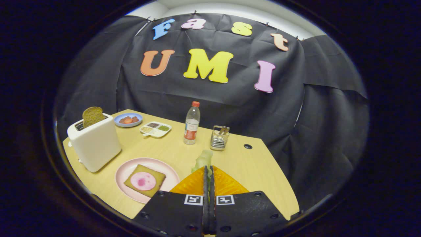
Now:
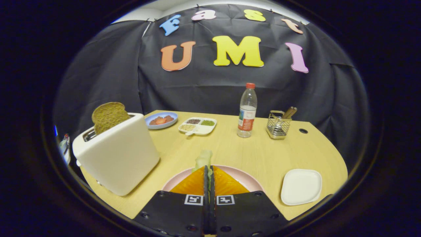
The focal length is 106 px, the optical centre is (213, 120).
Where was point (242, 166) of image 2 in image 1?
[175, 165]
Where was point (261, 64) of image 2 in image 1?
[226, 81]
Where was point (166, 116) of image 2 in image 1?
[134, 116]
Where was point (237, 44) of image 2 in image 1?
[209, 58]
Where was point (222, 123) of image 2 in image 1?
[175, 130]
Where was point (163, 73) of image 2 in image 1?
[140, 76]
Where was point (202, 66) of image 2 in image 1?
[173, 76]
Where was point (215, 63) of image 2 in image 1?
[184, 74]
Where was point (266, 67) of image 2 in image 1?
[229, 84]
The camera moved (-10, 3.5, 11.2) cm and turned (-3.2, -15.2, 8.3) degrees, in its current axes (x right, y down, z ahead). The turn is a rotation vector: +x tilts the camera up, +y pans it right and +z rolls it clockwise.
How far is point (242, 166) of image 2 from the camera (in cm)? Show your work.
Match in image 1: (175, 165)
Lens distortion: too large to triangulate
Depth by eye ≈ 26.7 cm
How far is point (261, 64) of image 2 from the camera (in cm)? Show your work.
Match in image 1: (226, 81)
Lens distortion: too large to triangulate
Depth by eye ≈ 57.6 cm
